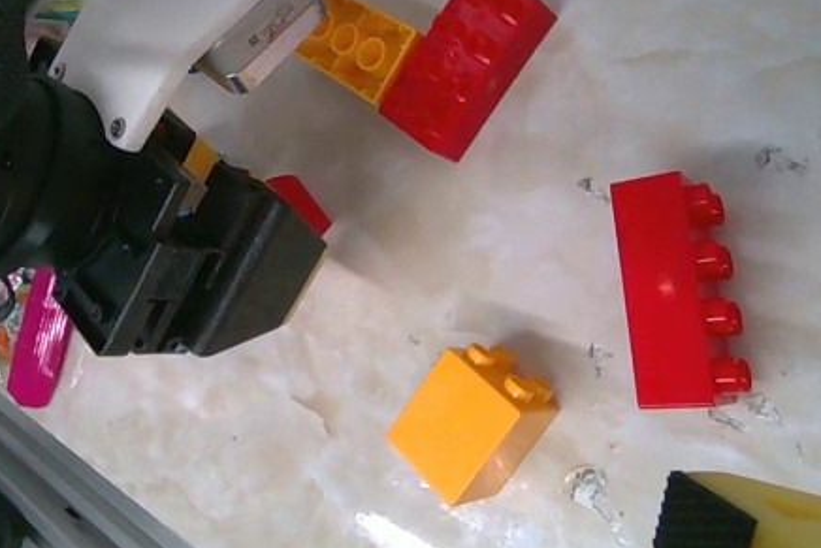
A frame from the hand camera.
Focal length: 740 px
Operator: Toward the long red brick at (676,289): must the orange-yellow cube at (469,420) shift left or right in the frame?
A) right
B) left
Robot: A
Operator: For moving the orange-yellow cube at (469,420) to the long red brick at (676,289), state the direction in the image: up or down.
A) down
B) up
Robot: B
